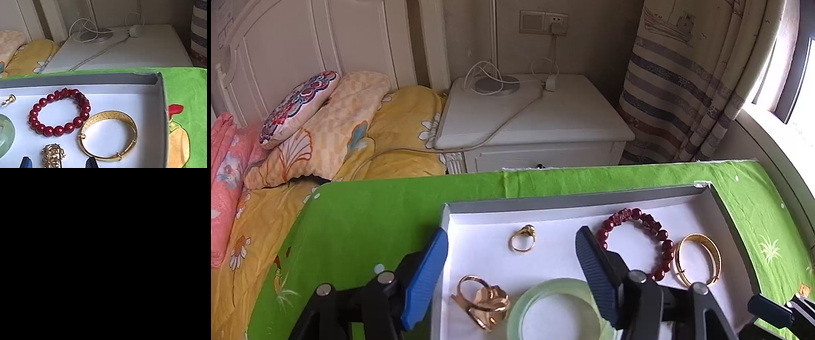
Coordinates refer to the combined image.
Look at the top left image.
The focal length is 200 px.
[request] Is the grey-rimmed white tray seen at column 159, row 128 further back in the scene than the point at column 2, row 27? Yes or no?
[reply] no
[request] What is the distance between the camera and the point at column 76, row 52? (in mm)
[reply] 750 millimetres
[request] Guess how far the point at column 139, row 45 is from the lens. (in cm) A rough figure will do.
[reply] 72 centimetres
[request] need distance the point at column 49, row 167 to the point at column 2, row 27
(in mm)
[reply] 1042 millimetres
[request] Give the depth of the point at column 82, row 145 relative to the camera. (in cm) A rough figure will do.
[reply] 18 centimetres
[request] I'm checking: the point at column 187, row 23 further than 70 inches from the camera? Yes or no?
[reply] no
